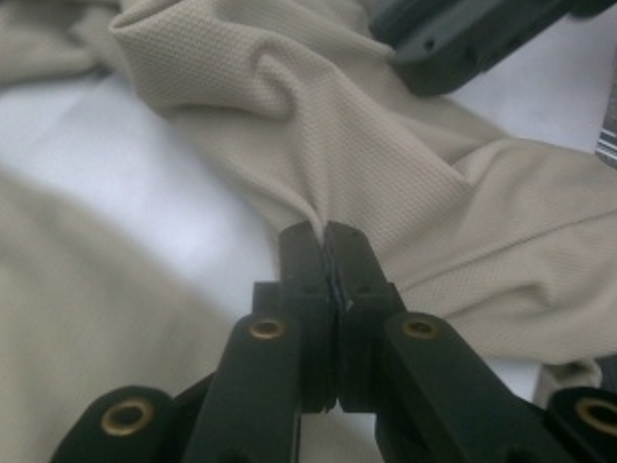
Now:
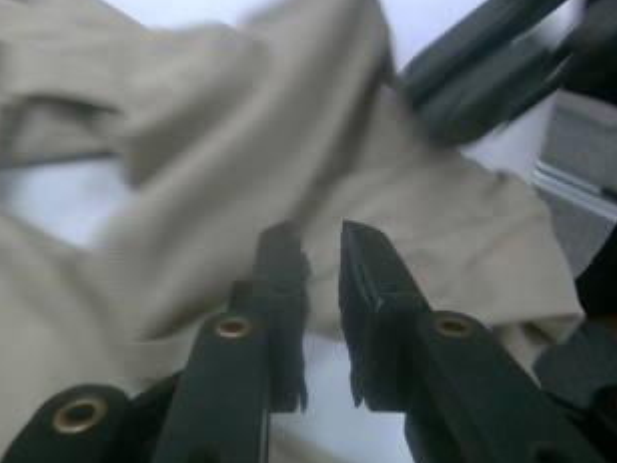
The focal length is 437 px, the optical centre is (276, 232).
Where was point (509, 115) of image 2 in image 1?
moved
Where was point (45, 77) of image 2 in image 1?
out of view
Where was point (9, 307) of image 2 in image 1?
out of view
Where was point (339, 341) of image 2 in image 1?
hidden
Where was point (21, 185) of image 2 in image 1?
out of view
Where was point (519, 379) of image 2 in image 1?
on the gripper
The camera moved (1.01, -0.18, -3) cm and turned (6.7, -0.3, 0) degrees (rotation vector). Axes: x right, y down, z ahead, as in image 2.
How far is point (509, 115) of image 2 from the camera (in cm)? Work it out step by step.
In image 1: it moved, so can't triangulate
Depth by eye ≈ 12.3 cm
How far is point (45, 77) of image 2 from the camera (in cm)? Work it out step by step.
In image 1: out of view, so can't triangulate
Depth by eye ≈ 16.1 cm
